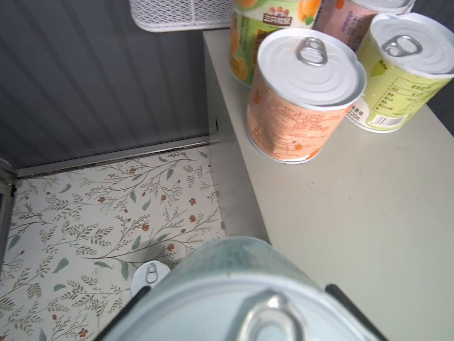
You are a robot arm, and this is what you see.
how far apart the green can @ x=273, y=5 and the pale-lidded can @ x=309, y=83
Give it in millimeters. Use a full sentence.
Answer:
The real-world distance between the green can @ x=273, y=5 and the pale-lidded can @ x=309, y=83 is approximately 63 millimeters.
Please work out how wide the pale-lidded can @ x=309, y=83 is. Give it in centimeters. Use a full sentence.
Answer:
Width-wise, the pale-lidded can @ x=309, y=83 comes in at 6.5 centimeters.
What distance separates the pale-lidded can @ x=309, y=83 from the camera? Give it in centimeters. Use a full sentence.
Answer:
Looking through the camera, the pale-lidded can @ x=309, y=83 is about 14.2 centimeters away.
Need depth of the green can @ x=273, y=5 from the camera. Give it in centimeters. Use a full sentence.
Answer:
The estimated depth of the green can @ x=273, y=5 from the camera is 15.6 centimeters.
